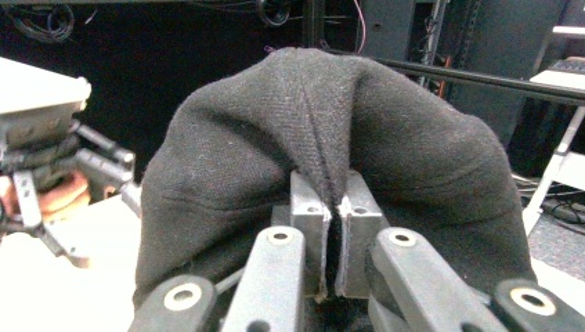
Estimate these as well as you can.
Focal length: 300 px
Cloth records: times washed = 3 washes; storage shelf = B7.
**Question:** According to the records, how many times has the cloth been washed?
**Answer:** 3 washes

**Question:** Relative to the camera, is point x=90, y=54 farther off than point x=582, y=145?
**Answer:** No

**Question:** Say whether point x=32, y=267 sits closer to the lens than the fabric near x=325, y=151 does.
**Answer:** No

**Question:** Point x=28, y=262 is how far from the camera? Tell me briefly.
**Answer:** Close to 45.4 cm.

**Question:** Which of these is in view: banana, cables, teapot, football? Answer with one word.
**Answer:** Cables

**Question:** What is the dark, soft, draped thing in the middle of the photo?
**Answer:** It is a piece of dark grey cloth, possibly a garment.

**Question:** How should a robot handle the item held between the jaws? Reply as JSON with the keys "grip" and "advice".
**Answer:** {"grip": "pinch a fold between the jaws", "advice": "lift slowly and keep the loose parts from snagging"}

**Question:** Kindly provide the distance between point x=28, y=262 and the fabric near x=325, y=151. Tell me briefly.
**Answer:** Around 57.4 cm.

